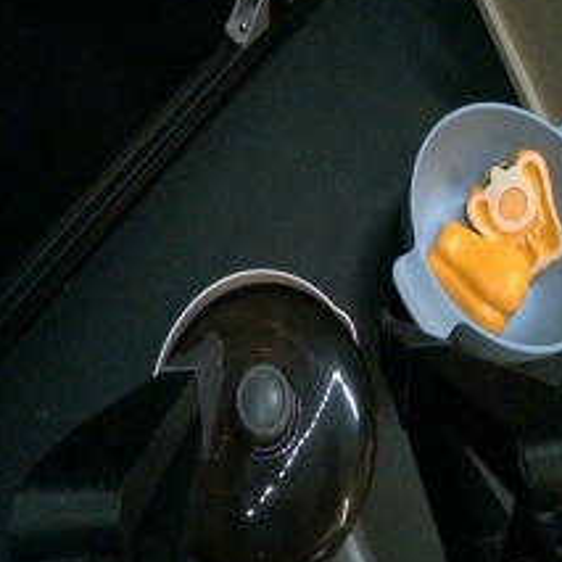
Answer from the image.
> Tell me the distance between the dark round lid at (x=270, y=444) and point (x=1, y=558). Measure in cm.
Approx. 15.6 cm.
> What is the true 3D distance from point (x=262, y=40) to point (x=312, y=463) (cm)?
Approx. 23.2 cm.
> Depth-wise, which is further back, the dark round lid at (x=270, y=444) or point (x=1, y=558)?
Point (x=1, y=558).
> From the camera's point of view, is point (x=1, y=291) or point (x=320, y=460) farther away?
Point (x=1, y=291).
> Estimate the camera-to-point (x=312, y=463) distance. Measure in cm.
Approx. 19.0 cm.
